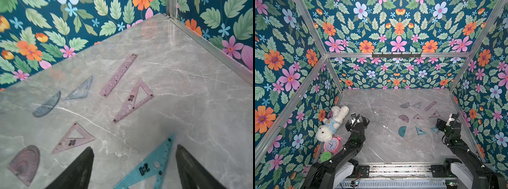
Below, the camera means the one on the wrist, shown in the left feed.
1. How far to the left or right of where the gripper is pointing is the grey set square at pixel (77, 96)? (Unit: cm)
From here, 16.3 centimeters to the left.
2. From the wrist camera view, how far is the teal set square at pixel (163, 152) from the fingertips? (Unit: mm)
I'd put it at 107 millimeters.
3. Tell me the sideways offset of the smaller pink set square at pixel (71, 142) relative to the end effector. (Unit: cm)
13.6 centimeters to the left, approximately.
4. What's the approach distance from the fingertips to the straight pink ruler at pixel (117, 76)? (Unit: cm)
Approximately 23.2 centimeters.
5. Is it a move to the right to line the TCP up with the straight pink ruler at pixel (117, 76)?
No
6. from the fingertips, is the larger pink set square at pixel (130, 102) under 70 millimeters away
No
